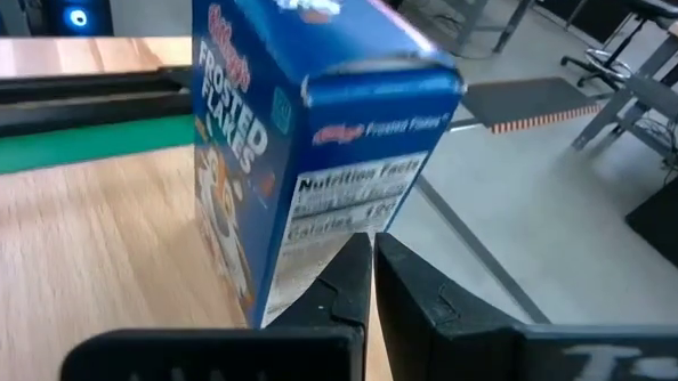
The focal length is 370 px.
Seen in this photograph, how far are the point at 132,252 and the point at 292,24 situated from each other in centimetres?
13.3

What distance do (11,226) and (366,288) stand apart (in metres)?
0.165

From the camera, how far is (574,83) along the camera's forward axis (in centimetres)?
300.1

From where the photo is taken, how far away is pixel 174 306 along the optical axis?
0.150m

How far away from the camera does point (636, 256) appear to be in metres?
1.711

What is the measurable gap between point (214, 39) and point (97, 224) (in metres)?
0.117

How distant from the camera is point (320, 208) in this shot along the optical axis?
86mm

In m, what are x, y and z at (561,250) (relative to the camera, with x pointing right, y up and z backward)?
(0.982, -0.265, -1.617)

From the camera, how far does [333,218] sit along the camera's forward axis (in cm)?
9.1

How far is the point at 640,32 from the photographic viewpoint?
307.0cm

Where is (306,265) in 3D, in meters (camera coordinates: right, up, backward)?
(-0.009, -0.021, -0.104)

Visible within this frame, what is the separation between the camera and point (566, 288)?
1475 millimetres

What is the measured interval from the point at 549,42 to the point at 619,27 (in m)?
0.582

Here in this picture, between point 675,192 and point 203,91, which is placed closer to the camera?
point 203,91

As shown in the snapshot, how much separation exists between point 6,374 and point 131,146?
1.000 feet

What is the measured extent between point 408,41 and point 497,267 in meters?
1.554

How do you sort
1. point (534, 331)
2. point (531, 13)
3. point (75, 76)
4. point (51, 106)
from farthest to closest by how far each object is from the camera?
point (531, 13), point (75, 76), point (51, 106), point (534, 331)

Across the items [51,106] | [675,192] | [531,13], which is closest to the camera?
[51,106]

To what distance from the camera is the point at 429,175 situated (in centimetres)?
175.6

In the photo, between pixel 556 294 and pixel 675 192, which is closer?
pixel 556 294

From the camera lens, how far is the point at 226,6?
83 mm

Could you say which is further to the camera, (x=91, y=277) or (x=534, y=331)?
(x=91, y=277)

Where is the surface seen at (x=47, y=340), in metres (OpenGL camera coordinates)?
(-0.104, -0.054, -0.132)
